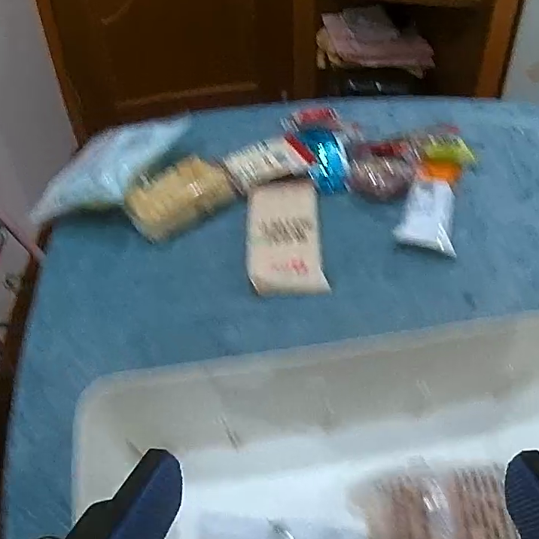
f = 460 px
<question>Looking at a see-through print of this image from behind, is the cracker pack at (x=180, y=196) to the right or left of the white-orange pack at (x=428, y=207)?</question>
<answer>right</answer>
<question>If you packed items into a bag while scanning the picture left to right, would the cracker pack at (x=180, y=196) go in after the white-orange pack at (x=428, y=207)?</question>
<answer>no</answer>
